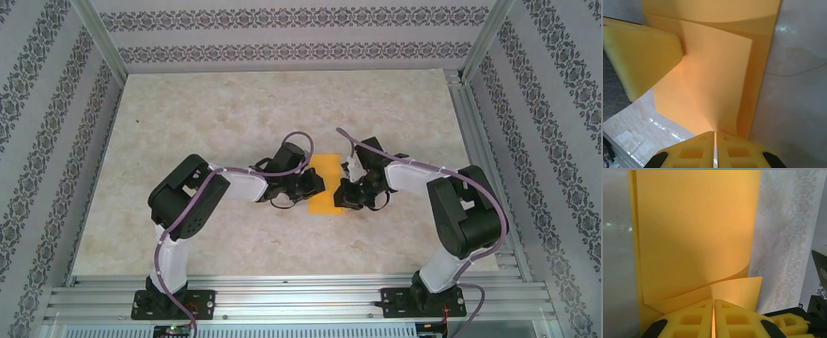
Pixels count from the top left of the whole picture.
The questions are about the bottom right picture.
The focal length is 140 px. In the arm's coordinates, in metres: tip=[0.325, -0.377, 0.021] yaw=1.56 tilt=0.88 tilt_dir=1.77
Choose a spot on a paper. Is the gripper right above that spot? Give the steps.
Paper: pixel (694, 233)
Spot straight below the gripper: (708, 302)
Offset right in the picture ≈ -0.010 m
Offset up in the picture ≈ 0.049 m
Picture right, in the arm's axes = (cos(yaw), sin(yaw)) = (cos(1.56), sin(1.56)) = (0.011, 1.000)
Picture up, in the arm's axes = (-sin(yaw), cos(yaw)) = (-1.000, 0.011)
Move = offset right × picture right + offset up × picture up = -0.010 × (0.011, 1.000) + 0.049 × (-1.000, 0.011) = (-0.049, -0.009) m
Target = tip + move = (0.325, -0.377) + (-0.049, -0.009) = (0.276, -0.386) m
Length of the move = √((-0.049)² + (-0.009)²) = 0.050 m
Lined up (within 0.02 m)? 0.050 ≥ 0.02, so no
